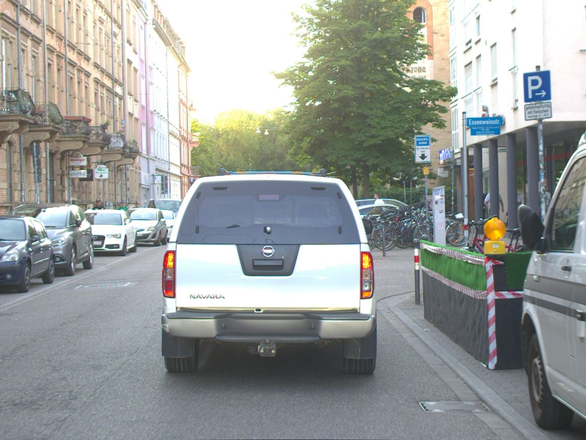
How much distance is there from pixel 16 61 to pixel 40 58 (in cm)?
385

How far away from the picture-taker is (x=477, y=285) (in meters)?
12.5

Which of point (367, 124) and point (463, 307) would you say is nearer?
point (463, 307)

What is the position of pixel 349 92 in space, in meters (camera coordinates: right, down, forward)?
(2.34, -5.24, 52.01)

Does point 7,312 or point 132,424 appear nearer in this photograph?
point 132,424

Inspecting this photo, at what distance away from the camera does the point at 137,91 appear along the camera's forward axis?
256 feet

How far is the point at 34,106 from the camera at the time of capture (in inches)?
1632

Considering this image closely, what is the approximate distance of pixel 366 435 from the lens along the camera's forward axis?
831 centimetres

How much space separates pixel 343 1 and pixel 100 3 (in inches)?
609

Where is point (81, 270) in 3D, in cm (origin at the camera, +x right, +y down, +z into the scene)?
(-479, 114, 2840)

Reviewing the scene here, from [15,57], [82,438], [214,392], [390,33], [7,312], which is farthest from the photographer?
[390,33]

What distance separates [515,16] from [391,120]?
1578 cm

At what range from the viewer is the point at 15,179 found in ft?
141

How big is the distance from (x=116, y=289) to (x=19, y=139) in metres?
22.3

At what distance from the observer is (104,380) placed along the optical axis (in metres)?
10.8

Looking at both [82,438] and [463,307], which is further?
[463,307]

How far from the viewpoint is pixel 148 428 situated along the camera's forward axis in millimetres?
8504

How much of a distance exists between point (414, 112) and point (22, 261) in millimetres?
32400

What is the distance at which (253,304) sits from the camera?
32.5 ft

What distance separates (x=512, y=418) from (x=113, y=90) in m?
60.7

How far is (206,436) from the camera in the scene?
8.19 metres

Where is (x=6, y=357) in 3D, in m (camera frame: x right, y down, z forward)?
(-2.92, 1.39, 12.77)

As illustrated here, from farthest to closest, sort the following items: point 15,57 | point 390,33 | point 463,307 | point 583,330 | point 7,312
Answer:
point 390,33 → point 15,57 → point 7,312 → point 463,307 → point 583,330
